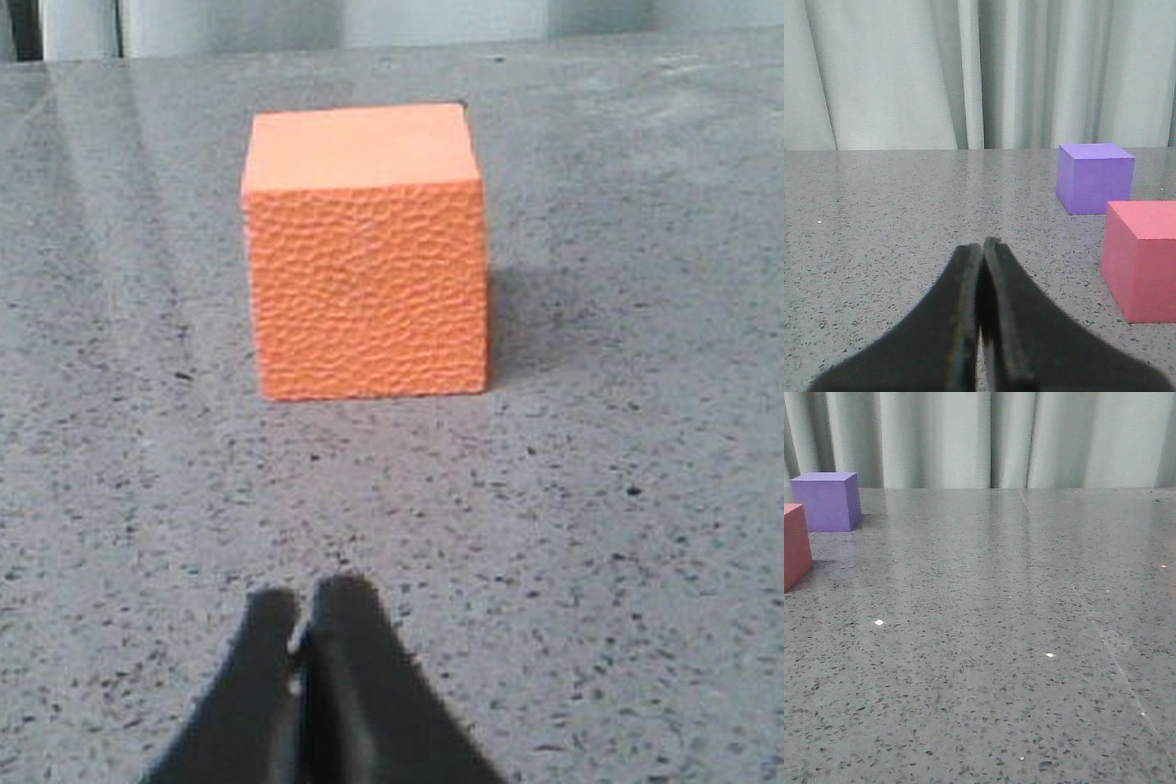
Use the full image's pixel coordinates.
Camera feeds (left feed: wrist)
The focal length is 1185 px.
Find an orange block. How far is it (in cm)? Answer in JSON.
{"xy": [363, 281], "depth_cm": 29.6}
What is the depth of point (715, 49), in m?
0.58
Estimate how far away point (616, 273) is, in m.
0.37
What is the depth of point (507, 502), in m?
0.27
